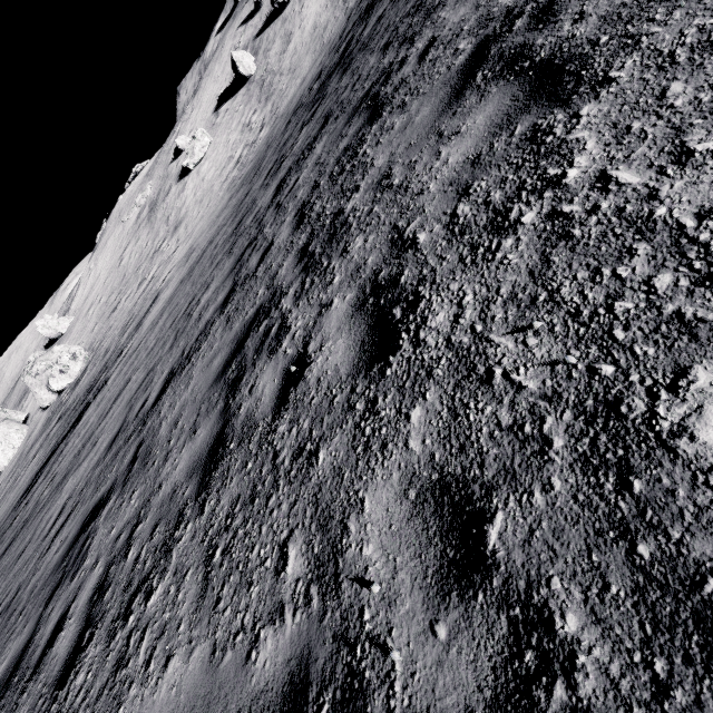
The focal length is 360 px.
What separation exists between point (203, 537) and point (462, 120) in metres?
4.20

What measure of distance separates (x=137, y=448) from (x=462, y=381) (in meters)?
5.86

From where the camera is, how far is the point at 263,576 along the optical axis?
2.04 metres

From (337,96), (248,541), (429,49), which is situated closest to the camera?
(248,541)

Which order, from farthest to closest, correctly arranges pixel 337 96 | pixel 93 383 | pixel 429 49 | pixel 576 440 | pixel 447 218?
pixel 93 383, pixel 337 96, pixel 429 49, pixel 447 218, pixel 576 440

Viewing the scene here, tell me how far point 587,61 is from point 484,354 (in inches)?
88.4

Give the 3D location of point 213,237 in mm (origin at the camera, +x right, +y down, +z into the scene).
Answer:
(-6246, -5177, 15555)

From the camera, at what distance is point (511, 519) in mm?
1265

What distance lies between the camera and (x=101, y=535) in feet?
15.2

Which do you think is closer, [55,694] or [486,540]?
[486,540]

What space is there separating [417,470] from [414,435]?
0.18 metres

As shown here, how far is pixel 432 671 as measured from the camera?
3.93 ft

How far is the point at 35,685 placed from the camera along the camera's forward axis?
3574 mm

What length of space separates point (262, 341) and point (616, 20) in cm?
391

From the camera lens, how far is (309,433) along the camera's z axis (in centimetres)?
246

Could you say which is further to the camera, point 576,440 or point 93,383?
point 93,383

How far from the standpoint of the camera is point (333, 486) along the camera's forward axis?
2010 mm

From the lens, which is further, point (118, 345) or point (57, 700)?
point (118, 345)

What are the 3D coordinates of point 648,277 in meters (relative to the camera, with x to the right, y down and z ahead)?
(1.11, -0.30, 1.36)

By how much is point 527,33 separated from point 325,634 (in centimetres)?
481

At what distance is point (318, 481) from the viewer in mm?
2127

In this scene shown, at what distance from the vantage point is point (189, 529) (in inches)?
117

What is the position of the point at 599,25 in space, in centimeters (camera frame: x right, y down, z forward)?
(170, -231, 249)
